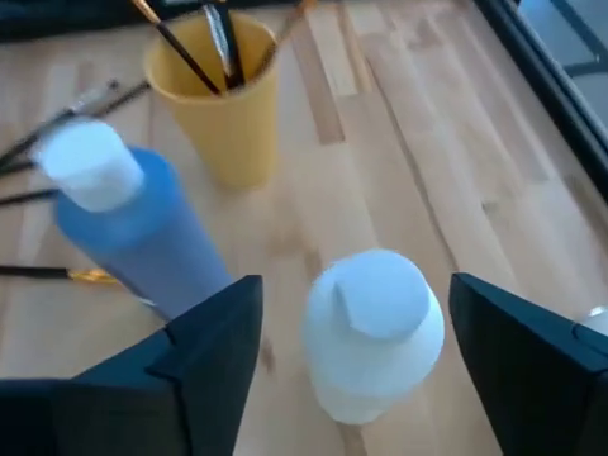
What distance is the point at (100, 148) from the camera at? Roughly 14.8 centimeters.
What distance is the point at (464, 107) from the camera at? Roughly 36.2 centimeters.
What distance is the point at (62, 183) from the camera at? Roughly 14.5 centimeters.
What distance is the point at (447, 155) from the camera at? Roughly 33.8 centimeters.
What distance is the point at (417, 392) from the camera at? Roughly 25.2 centimeters.
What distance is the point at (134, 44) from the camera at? Roughly 42.8 centimeters.
